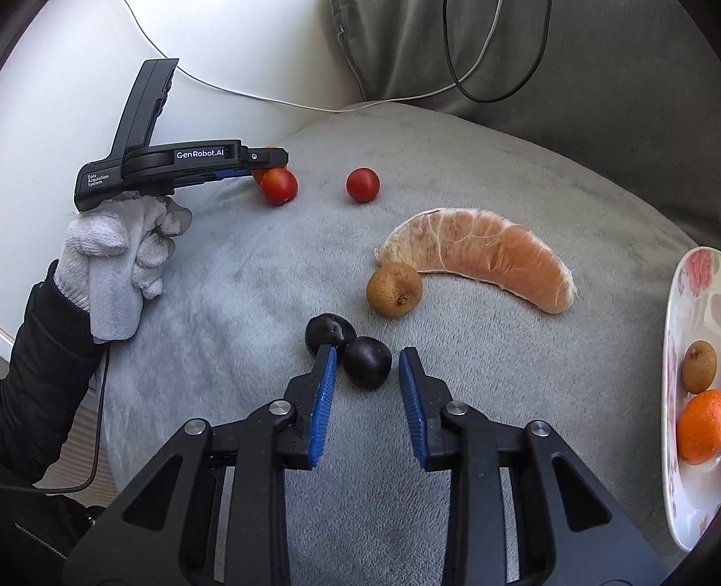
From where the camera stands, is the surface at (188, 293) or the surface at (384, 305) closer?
The surface at (384, 305)
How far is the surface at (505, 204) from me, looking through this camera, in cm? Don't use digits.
Sixteen centimetres
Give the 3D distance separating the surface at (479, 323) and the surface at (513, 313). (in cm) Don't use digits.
Two centimetres
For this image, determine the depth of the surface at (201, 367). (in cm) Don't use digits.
Fifteen centimetres
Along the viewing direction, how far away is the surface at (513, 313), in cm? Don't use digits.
Thirteen centimetres
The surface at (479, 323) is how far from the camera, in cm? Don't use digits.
Thirteen centimetres
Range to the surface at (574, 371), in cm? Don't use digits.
Ten centimetres
